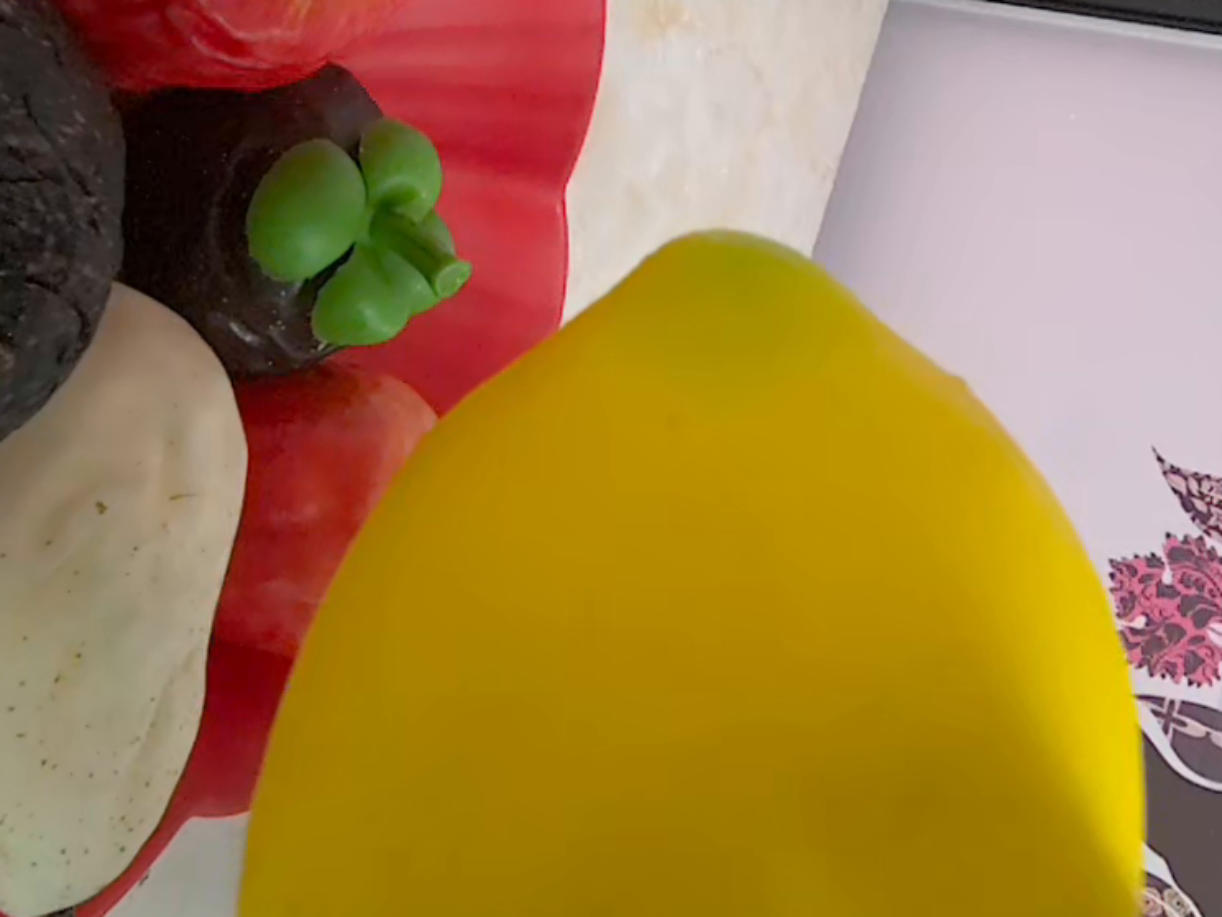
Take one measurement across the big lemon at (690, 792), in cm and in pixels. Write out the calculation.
Real size ≈ 5.6 cm
Edge pixels: (260, 792), (1140, 792)
Size in pixels = 1140 - 260 = 880 px
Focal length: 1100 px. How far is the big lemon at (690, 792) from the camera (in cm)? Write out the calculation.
Distance = focal length · real size / size in pixels = 1100 · 5.6 / 880 = 7.0 cm
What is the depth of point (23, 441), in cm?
15.8
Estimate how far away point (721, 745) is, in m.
0.067
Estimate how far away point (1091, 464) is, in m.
0.699
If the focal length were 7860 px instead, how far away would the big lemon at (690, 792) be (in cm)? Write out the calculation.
Distance = focal length · real size / size in pixels = 7860 · 5.6 / 880 = 50.0 cm
